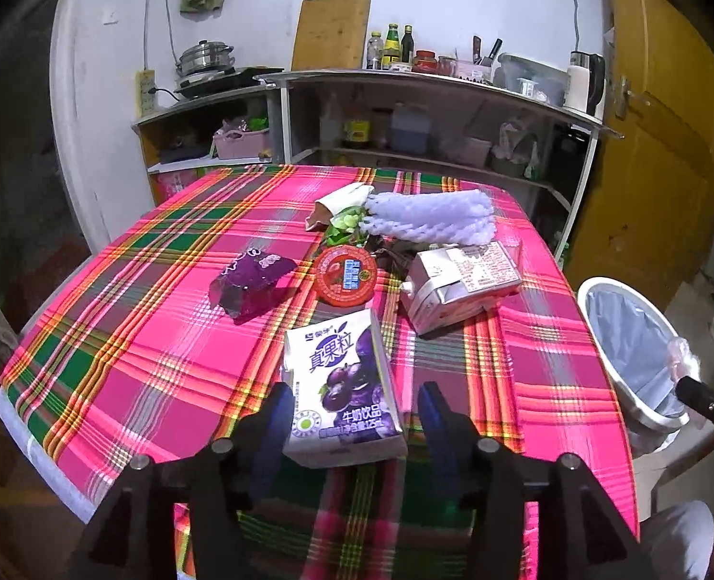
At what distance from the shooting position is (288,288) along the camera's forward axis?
0.239m

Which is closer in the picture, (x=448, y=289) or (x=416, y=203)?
(x=448, y=289)

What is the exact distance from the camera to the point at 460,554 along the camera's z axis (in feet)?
0.292

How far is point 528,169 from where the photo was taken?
3.234 ft

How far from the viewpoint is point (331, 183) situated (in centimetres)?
44.4

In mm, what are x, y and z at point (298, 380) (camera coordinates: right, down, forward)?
(-26, 40, 124)

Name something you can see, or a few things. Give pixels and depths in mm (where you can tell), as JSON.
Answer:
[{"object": "paper cone", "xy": [341, 202]}, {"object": "purple wrapper", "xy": [251, 286], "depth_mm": 191}, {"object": "pink-and-white carton", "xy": [461, 286], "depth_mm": 171}, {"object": "pink plaid tablecloth", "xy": [145, 350], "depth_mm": 180}, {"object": "red round lid cup", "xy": [345, 276], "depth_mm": 214}, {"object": "purple-and-white milk drink carton", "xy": [344, 383], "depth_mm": 117}]

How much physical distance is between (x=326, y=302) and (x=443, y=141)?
1095 millimetres

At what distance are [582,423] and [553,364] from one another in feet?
0.173

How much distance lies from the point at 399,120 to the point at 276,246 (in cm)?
99.3

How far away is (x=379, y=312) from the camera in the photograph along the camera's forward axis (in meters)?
0.220

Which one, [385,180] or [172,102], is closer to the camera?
[385,180]

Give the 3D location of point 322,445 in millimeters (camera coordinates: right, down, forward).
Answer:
(-14, 61, 103)

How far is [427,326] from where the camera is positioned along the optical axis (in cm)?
19.2

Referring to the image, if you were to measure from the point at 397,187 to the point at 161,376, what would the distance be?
0.397m

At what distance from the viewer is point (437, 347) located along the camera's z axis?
0.634 ft

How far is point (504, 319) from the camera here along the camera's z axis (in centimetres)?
21.5
